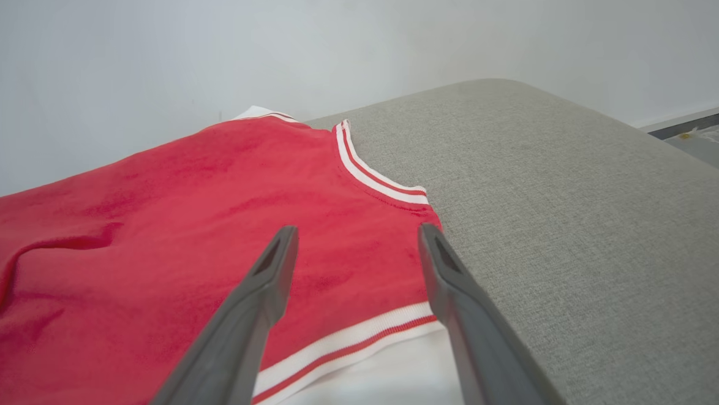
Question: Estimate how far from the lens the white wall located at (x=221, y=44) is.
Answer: 19.8 inches

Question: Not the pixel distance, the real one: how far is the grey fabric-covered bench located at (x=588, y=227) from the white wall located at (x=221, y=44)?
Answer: 21.8 inches

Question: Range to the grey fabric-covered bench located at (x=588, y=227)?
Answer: 7.1 inches

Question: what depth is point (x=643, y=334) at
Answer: 5.0 inches

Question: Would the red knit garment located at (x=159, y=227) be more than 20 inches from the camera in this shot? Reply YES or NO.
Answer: NO

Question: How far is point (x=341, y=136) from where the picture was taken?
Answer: 12.0 inches

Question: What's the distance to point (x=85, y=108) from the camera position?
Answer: 20.1 inches

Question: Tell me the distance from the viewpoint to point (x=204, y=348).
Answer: 2.5 inches

